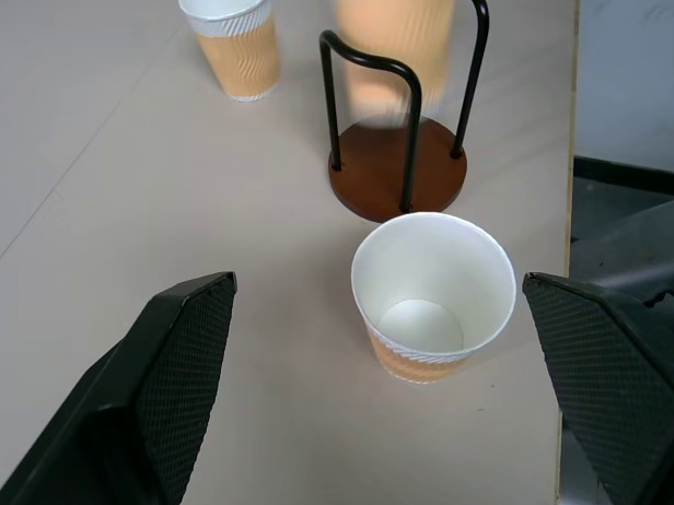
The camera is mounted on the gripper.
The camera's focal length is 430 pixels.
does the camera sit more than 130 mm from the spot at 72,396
Nope.
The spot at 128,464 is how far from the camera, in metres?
Its depth is about 0.062 m.
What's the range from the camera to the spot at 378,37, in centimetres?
I'd estimate 24.0 cm.
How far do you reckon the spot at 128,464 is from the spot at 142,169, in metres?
Straight line: 0.342 m.
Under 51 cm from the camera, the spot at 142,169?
Yep.
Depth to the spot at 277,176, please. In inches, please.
Looks like 13.4 in.
